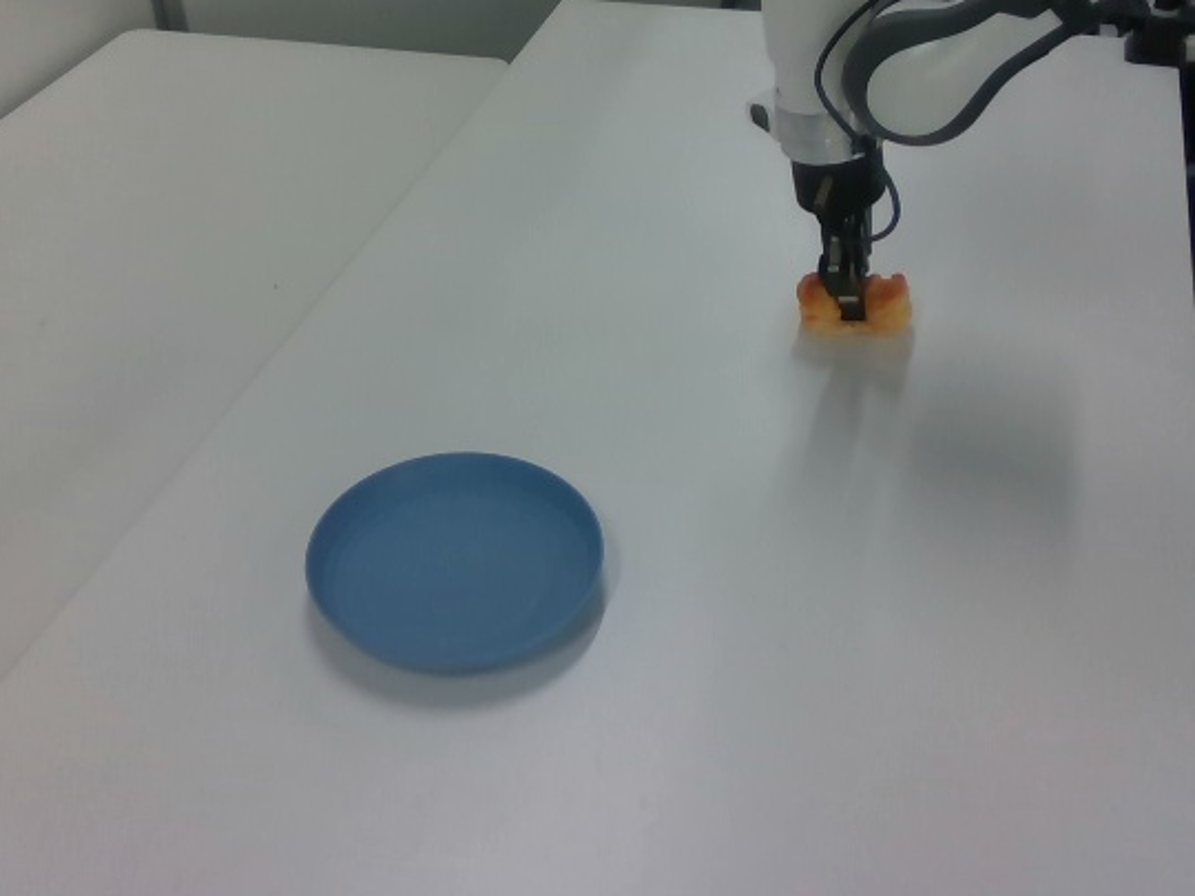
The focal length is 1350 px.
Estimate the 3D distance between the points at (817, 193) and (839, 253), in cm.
5.6
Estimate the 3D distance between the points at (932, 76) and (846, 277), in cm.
24.7
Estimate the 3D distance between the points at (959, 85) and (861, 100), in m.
0.068
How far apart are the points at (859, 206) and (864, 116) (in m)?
0.163
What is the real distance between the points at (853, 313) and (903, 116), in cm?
29.7
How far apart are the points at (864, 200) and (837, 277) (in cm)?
6.9
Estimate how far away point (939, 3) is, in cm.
95.4
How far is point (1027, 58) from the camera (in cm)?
91.9
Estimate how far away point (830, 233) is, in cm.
115.3
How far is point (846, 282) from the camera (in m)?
1.156
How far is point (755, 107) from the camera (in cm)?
116.7
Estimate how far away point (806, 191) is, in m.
1.140
